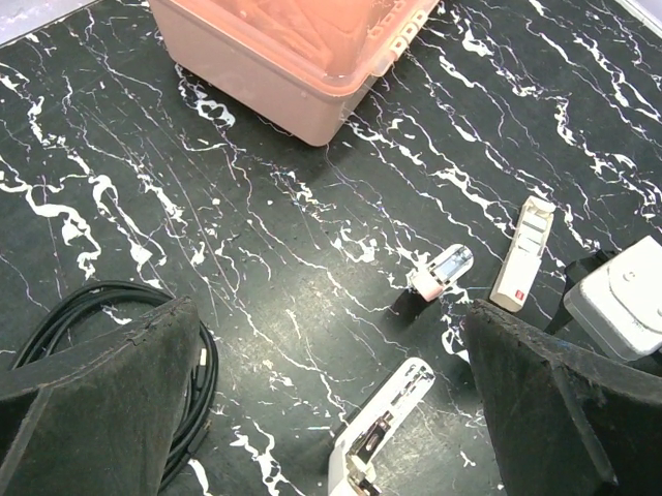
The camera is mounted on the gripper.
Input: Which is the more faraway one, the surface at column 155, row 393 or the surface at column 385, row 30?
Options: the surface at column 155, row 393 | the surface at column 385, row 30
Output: the surface at column 385, row 30
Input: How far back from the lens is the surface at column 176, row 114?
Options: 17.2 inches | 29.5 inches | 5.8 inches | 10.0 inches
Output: 17.2 inches
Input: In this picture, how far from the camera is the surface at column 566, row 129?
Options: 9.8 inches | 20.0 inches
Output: 20.0 inches
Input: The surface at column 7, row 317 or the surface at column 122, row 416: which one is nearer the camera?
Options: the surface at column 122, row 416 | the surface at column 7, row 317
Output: the surface at column 122, row 416
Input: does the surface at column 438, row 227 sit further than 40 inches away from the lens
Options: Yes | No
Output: No
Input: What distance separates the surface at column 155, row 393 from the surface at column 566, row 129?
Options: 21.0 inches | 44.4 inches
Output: 21.0 inches
